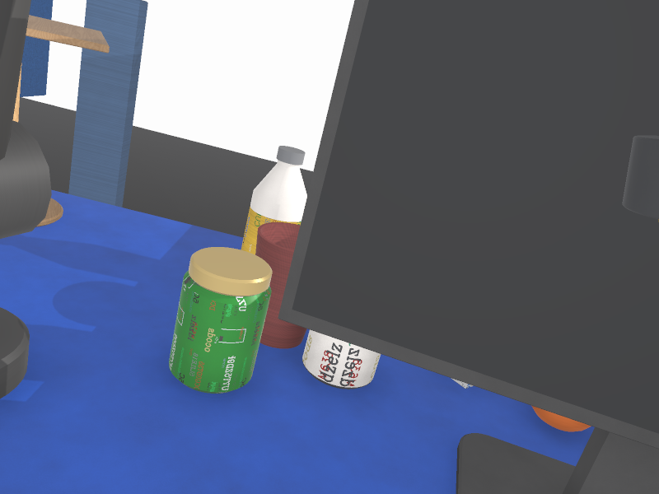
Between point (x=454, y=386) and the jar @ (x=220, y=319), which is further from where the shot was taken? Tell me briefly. Between the jar @ (x=220, y=319) and point (x=454, y=386), the greater distance from the camera belongs to point (x=454, y=386).
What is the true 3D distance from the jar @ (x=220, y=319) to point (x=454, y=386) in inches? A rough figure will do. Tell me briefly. The jar @ (x=220, y=319) and point (x=454, y=386) sit about 11 inches from each other.
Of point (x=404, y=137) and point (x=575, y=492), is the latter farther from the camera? yep
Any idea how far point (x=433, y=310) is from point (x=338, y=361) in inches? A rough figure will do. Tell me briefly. Point (x=338, y=361) lies at a distance from point (x=433, y=310) of about 6 inches.
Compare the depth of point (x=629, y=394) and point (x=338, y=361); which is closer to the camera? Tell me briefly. From the camera's viewpoint, the closer of point (x=629, y=394) and point (x=338, y=361) is point (x=629, y=394).
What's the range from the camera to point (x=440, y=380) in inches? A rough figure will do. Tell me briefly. From the viewpoint of this photo, point (x=440, y=380) is 24 inches away.
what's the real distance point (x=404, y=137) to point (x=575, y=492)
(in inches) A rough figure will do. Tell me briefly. Straight-line distance, point (x=404, y=137) to point (x=575, y=492): 12 inches.
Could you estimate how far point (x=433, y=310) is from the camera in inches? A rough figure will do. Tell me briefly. The distance between the lens and point (x=433, y=310) is 16 inches.
